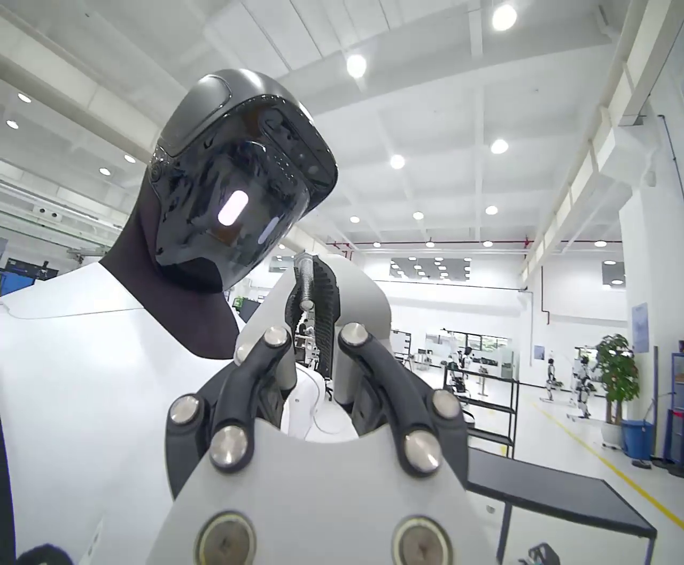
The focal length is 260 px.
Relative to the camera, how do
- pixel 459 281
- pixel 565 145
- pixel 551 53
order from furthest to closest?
pixel 459 281
pixel 565 145
pixel 551 53

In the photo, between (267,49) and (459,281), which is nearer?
(267,49)

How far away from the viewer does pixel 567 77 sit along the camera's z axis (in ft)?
8.90

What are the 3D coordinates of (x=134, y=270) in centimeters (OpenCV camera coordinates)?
(-18.5, -0.3, 24.5)

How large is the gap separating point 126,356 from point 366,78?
4.20 meters

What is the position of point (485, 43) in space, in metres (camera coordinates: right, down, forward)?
(1.835, -2.656, 2.693)

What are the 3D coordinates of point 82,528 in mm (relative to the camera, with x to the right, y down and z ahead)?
(-141, 148, 130)

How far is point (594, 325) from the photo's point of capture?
5.11 metres

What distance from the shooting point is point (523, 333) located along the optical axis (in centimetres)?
614.7

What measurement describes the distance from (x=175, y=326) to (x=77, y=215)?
273.80 inches

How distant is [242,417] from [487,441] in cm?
371.6

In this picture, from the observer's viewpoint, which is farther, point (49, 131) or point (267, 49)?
point (49, 131)

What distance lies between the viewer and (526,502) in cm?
63.2

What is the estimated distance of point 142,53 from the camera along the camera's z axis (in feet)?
10.41

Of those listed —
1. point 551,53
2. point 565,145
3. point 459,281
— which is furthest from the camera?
point 459,281

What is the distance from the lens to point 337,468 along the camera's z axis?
0.06 m

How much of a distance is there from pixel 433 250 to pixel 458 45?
5.01m

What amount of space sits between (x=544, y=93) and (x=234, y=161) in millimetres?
4523

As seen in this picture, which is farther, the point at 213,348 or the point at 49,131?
the point at 49,131

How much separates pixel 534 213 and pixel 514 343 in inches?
127.29

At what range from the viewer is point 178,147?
0.743 feet

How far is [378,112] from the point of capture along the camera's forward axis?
11.969 feet

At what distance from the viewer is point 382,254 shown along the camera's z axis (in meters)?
7.74
